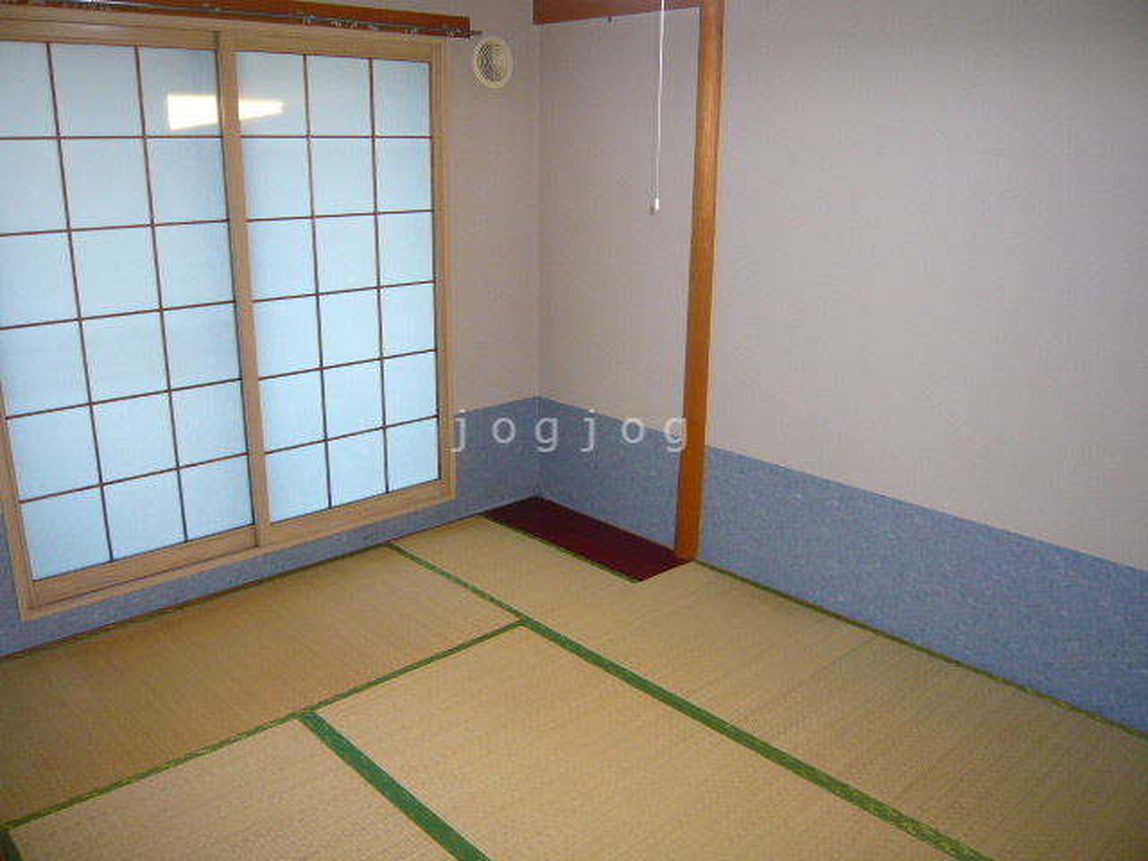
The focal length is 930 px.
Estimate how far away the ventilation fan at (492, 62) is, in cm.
356.7
